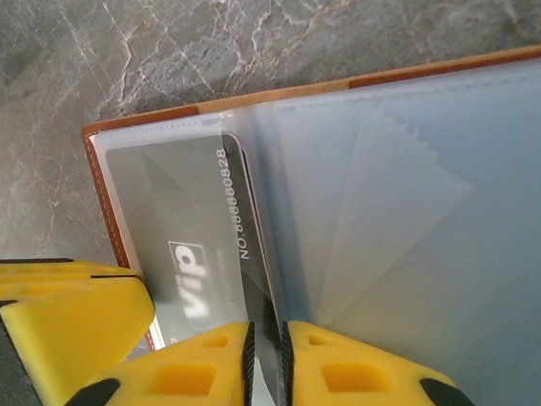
point x=359, y=390 distance from viewpoint (centimetres) = 7
lens-to-point x=313, y=258 distance (centimetres) = 8
point x=79, y=220 or point x=72, y=26 in front = point x=72, y=26
point x=397, y=272 depth from viewpoint (centimetres) = 7
lens-to-point x=11, y=242 distance (centimetres) = 23
camera-to-point x=156, y=363 distance (centimetres) = 7
d(point x=11, y=242, point x=359, y=390) (centimetres) = 24
